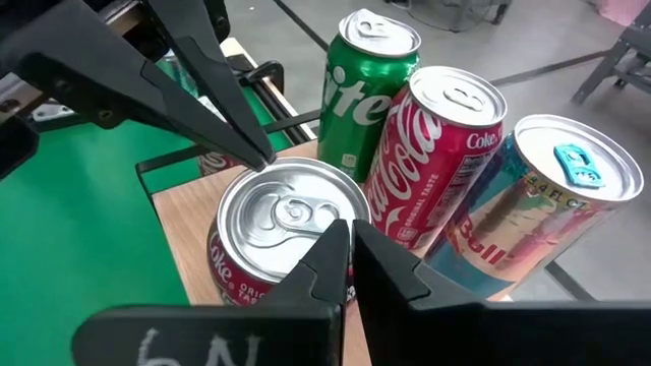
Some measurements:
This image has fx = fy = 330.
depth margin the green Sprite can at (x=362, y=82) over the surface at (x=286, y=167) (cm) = 8
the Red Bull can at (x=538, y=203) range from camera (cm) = 13
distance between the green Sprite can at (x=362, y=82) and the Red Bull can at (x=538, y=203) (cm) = 12
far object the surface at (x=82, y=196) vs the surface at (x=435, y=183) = surface at (x=82, y=196)
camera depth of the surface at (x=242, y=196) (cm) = 12
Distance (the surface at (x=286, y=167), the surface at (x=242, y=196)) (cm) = 2
